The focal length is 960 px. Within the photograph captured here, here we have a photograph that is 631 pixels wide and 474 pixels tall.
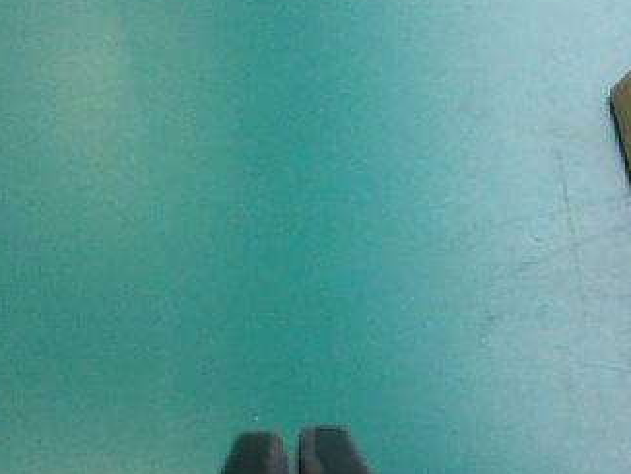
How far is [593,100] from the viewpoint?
364 millimetres

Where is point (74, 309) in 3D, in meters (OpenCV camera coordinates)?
(-0.096, 0.029, 0.380)

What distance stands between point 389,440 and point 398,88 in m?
0.136

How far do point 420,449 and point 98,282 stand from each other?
14.2cm

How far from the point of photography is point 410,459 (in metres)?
0.342

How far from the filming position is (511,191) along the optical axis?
14.19 inches

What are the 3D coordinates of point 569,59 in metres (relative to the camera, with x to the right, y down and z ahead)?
(0.096, -0.067, 0.370)

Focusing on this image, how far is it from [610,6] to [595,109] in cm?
4.2

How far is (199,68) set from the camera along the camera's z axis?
0.398m

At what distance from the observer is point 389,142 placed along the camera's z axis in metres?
0.374

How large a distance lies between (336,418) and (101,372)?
9.4 cm

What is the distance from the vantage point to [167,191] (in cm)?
38.6

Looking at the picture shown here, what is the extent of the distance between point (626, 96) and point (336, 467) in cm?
28.3

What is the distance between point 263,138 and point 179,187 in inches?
1.53

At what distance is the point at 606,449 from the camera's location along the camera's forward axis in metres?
0.332

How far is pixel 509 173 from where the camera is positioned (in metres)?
0.362

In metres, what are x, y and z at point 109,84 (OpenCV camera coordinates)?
(-0.087, -0.064, 0.403)

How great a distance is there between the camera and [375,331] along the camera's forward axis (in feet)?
1.169
